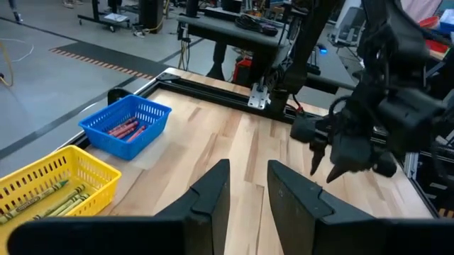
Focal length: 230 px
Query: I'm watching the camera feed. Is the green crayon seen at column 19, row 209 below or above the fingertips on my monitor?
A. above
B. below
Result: B. below
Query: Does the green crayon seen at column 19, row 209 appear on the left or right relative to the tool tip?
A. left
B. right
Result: A. left
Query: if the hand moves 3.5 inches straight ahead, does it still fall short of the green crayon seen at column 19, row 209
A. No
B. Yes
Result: B. Yes
